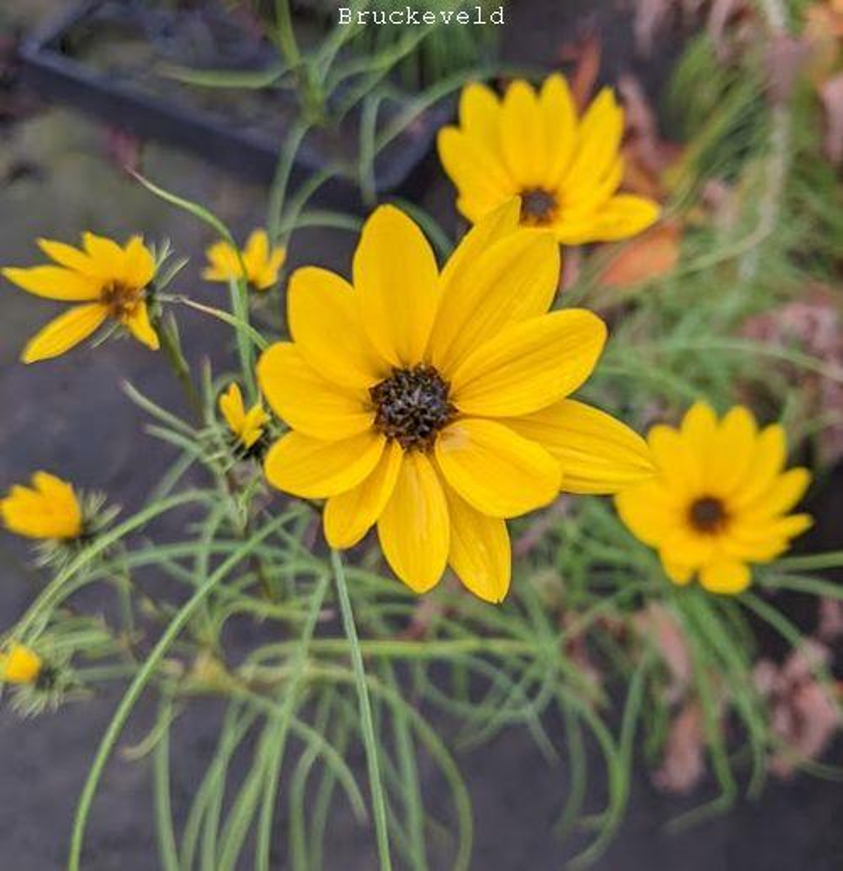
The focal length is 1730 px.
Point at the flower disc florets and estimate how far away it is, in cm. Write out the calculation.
Position in the image: (412, 406)
Edge pixels: (402, 447), (424, 366)
Size in the image = √((424 − 402)² + (447 − 366)²) = 84 px
Real size ≈ 1.2 cm
Distance from the camera = focal length × real size / size in the image = 1730 × 1.2 / 84 = 24.7 cm
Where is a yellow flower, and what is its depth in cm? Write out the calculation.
Position in the image: (440, 398)
Edge pixels: (373, 216), (508, 587)
Size in the image = √((508 − 373)² + (587 − 216)²) = 395 px
Real size ≈ 5.4 cm
Distance from the camera = focal length × real size / size in the image = 1730 × 5.4 / 395 = 23.7 cm
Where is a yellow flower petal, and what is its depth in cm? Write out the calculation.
Position in the image: (397, 285)
Edge pixels: (386, 206), (405, 364)
Size in the image = √((405 − 386)² + (364 − 206)²) = 159 px
Real size ≈ 2.2 cm
Distance from the camera = focal length × real size / size in the image = 1730 × 2.2 / 159 = 23.9 cm
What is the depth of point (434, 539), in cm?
23.7
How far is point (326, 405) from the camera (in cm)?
23.4
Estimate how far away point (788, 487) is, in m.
0.346
